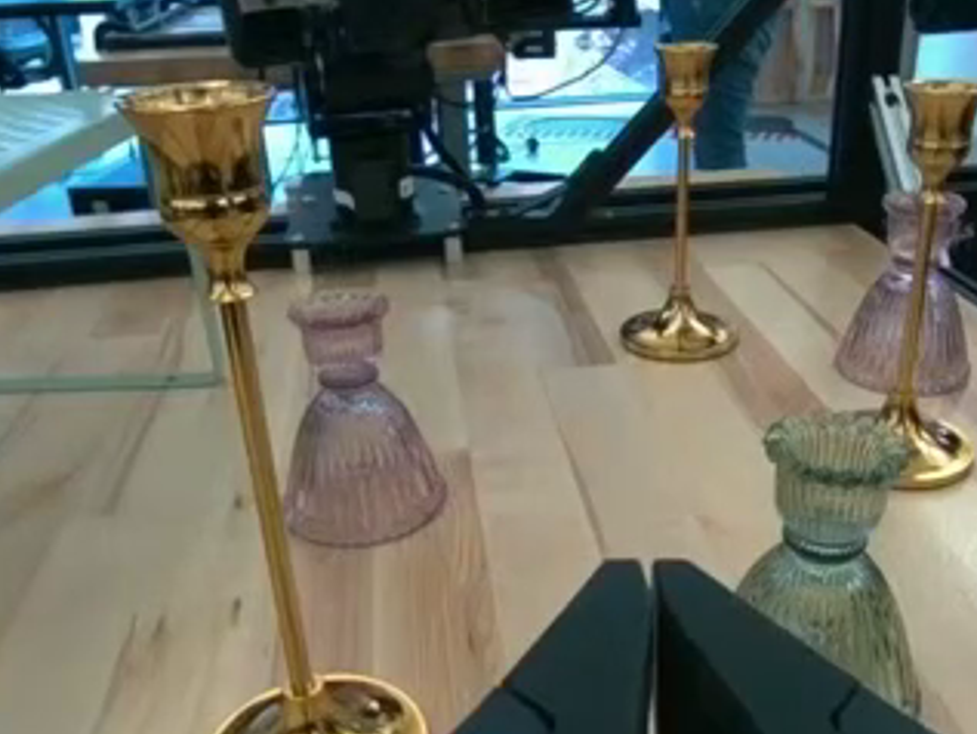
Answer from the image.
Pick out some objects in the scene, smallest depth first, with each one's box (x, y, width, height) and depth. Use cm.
green glass vase: [737, 413, 185, 302], 26.8 cm
pink glass vase: [284, 293, 163, 253], 40.7 cm
pink glass vase: [835, 194, 136, 219], 52.3 cm
gold candlestick holder: [619, 43, 118, 318], 57.1 cm

